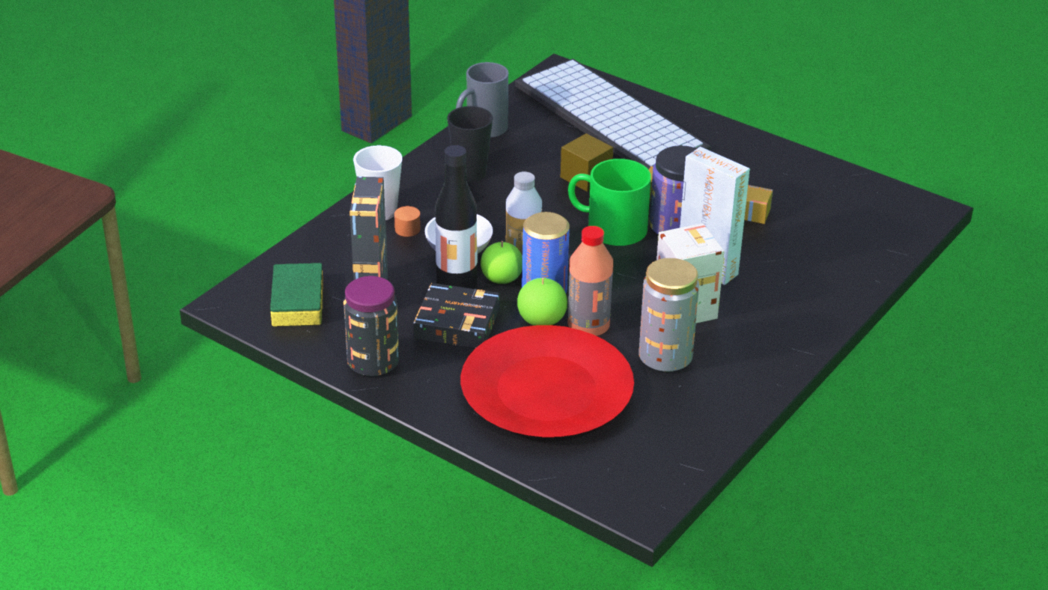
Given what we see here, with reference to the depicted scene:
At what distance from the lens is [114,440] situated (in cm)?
347.3

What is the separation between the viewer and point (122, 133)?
437.6 cm

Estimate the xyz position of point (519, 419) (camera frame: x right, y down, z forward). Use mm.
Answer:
(-6, 166, 2338)

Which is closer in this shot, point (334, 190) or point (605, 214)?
point (605, 214)

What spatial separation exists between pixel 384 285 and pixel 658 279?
0.370m

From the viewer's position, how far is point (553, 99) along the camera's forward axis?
9.777 feet

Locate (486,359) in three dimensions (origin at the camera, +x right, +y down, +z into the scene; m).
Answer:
(-0.052, 0.090, 2.429)

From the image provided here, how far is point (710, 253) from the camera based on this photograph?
8.046 feet

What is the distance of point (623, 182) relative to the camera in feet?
8.881

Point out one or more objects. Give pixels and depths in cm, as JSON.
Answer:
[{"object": "cylinder", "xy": [407, 221], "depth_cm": 266.7}, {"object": "cup", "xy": [472, 137], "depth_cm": 274.6}]

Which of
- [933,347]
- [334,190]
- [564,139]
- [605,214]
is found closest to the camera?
[605,214]

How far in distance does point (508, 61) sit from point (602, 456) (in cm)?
253.8

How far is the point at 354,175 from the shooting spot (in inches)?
166.92

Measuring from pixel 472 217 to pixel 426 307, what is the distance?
144mm

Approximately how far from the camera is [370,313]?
2350 mm

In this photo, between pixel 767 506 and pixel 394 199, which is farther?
pixel 767 506

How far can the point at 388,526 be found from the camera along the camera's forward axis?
329.3cm

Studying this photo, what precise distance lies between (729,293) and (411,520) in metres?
0.987
